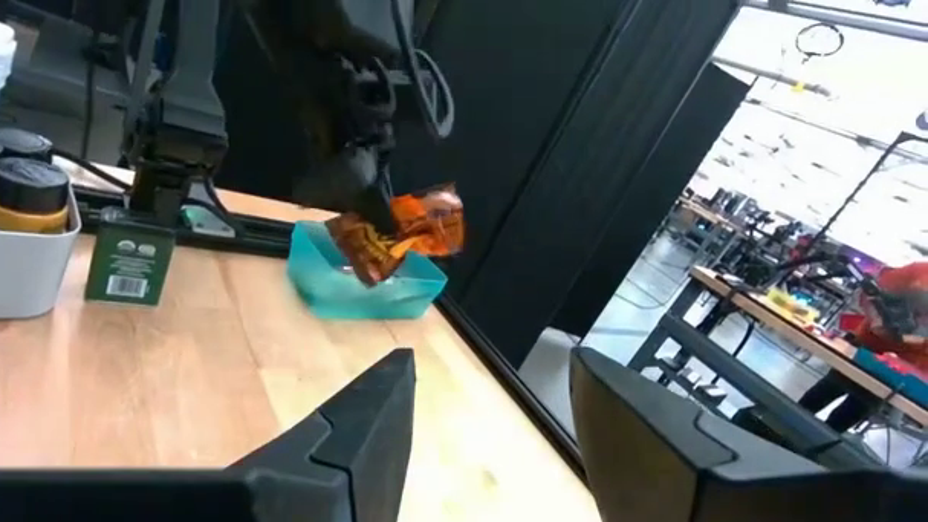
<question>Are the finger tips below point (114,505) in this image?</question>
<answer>No.</answer>
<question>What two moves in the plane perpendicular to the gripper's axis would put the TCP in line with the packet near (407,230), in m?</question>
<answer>Left by 0.042 m and down by 0.058 m.</answer>
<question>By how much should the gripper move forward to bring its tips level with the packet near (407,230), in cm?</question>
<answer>32.6 cm.</answer>
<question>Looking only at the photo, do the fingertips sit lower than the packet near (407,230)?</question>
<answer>Yes.</answer>
